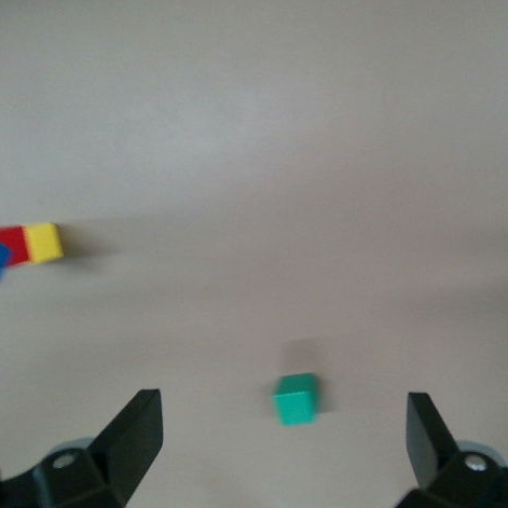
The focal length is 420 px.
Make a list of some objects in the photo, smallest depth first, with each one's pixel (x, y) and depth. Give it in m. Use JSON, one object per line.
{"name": "teal cube", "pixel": [294, 397], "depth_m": 0.545}
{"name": "yellow cube", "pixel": [43, 243], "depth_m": 0.579}

